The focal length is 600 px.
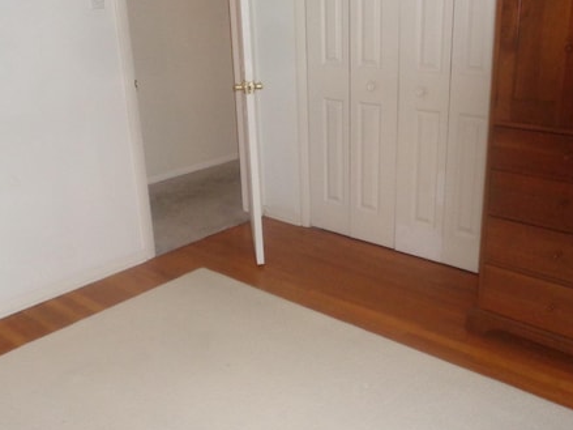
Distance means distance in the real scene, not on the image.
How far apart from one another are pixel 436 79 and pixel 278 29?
3.47ft

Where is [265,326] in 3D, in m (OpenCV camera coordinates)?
(-0.09, 0.49, 2.66)

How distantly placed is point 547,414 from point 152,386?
4.64ft

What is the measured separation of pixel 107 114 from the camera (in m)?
3.05

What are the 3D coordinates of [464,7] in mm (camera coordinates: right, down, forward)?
(811, -948, 2695)

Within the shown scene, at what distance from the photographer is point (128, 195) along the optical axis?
3237 mm

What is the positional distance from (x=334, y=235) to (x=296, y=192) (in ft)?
1.23

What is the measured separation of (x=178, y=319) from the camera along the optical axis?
2750mm

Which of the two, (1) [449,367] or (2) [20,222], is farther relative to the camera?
(2) [20,222]

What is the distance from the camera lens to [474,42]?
8.88 feet

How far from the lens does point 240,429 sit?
2.02m

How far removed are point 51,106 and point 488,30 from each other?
6.66ft

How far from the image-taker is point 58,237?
2987 mm

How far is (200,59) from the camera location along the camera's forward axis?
16.2 ft

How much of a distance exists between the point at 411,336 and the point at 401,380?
33cm

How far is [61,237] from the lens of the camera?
300 cm

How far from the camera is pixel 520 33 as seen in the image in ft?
6.72

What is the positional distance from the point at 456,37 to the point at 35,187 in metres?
2.08

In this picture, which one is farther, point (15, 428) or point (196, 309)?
point (196, 309)

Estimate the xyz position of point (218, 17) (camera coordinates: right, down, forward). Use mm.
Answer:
(-560, -1634, 4985)

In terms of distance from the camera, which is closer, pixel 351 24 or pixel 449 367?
pixel 449 367
